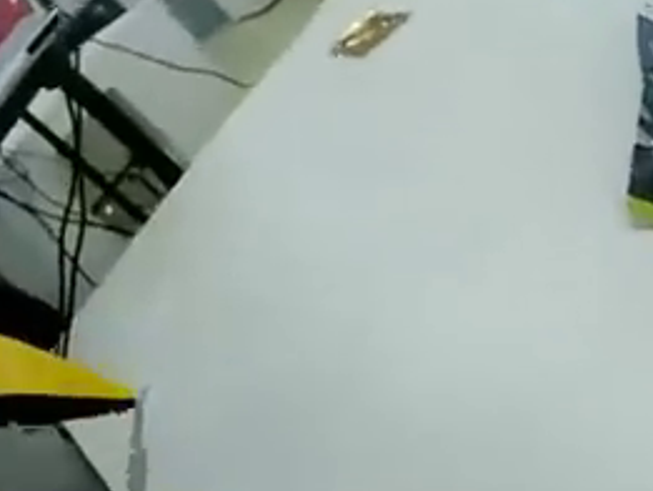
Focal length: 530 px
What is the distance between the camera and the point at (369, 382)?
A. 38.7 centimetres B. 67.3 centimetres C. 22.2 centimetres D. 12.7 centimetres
C. 22.2 centimetres
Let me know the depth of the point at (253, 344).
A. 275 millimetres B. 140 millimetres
A. 275 millimetres
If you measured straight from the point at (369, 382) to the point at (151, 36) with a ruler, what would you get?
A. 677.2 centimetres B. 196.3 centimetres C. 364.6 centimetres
B. 196.3 centimetres
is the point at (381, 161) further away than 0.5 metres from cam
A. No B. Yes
A. No
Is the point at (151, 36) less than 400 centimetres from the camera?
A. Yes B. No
A. Yes
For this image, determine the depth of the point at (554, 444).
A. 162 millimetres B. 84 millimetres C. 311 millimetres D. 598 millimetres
A. 162 millimetres
